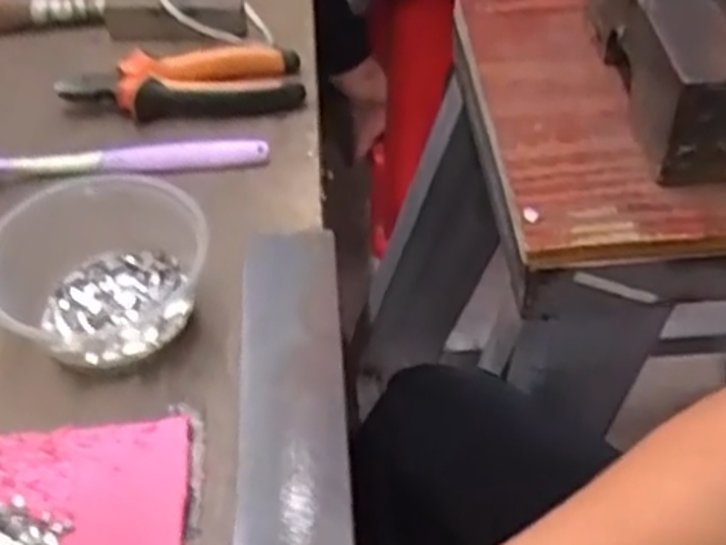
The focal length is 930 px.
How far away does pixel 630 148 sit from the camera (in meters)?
0.611

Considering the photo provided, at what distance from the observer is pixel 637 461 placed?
360mm

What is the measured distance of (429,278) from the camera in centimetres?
101.9

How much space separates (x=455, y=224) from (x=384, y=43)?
47.1cm

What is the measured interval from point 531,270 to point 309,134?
0.161 metres

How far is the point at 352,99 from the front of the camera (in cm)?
136.7

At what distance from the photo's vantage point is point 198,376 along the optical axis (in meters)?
0.444

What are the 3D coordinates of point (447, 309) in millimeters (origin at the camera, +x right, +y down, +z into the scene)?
(97, 42, 1062)

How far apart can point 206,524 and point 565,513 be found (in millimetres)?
152

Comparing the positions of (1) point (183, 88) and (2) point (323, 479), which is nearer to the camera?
(2) point (323, 479)

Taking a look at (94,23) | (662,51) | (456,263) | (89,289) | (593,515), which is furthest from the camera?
(456,263)

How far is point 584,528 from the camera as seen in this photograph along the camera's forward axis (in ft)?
1.103

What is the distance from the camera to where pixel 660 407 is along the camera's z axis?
124.8cm

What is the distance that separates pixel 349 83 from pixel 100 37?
28.50 inches

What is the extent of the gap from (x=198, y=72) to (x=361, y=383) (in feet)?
1.889

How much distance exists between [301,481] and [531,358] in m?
0.268

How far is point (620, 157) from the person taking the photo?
60.4 centimetres

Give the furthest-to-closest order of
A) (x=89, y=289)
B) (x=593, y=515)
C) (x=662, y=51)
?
(x=662, y=51) > (x=89, y=289) > (x=593, y=515)

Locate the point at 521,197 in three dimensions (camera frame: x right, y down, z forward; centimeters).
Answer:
(9.9, -4.7, 57.7)

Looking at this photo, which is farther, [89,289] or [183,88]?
[183,88]

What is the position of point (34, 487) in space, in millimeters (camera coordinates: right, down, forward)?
(-140, 92, 400)

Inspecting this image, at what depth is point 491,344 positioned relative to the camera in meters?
0.671

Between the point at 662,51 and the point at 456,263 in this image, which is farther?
the point at 456,263
